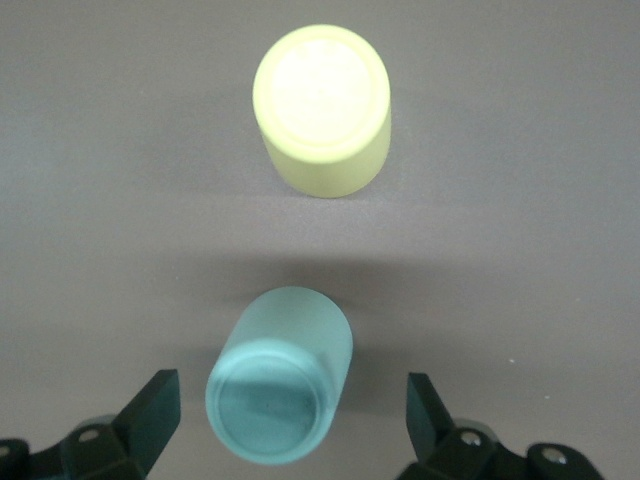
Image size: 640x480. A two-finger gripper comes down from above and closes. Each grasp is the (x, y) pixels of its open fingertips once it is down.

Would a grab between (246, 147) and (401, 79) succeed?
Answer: Yes

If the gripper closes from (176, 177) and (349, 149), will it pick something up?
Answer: No

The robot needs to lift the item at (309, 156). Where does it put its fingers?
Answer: [[245, 138], [406, 106]]

